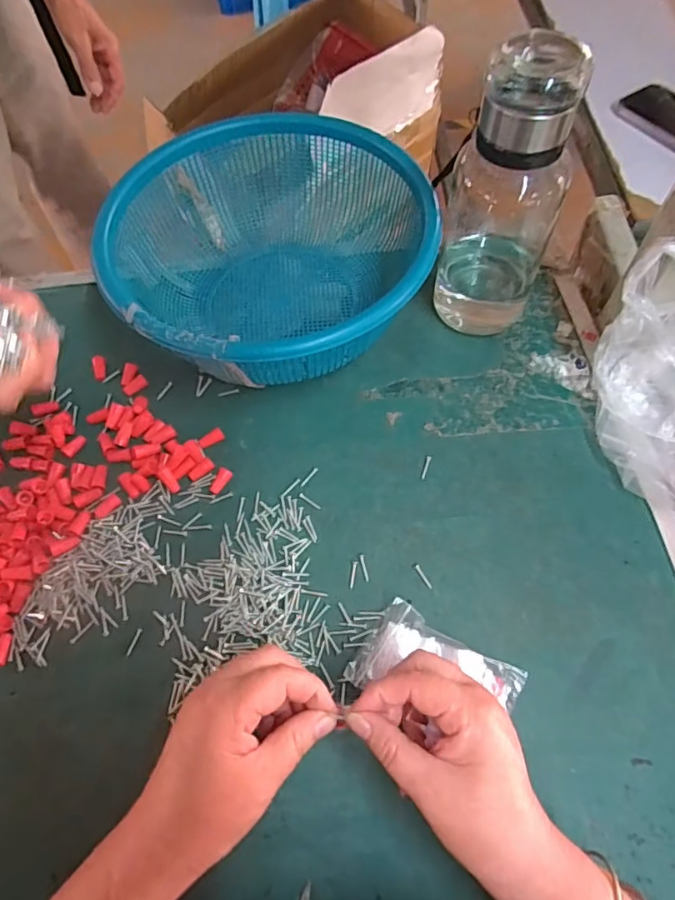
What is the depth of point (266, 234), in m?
0.439
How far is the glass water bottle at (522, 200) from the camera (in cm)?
43.0
